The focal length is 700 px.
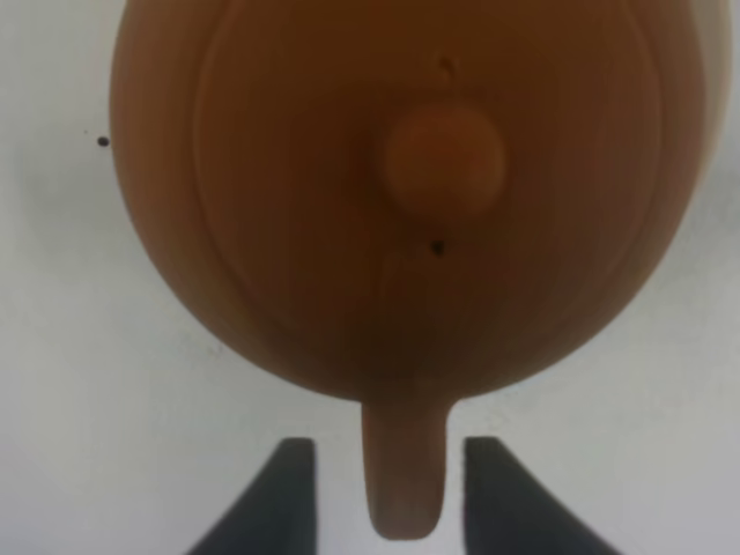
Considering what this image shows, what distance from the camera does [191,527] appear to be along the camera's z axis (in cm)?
20.5

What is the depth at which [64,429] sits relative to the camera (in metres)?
0.20

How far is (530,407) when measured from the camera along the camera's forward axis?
188 millimetres

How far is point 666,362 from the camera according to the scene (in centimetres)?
18.2

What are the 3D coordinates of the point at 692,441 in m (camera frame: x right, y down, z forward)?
(0.085, 0.043, 0.191)

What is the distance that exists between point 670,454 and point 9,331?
0.588 feet

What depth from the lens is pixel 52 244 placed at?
0.18 meters

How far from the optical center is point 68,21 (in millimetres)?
157

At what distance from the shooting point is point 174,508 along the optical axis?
0.665 ft

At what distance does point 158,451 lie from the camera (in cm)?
19.7

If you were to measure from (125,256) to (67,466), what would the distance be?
0.222ft

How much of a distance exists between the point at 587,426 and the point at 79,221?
0.14 meters

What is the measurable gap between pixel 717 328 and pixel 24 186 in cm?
17.4

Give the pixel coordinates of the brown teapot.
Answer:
[393,197]

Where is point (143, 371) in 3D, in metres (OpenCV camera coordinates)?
(-0.062, 0.024, 0.188)
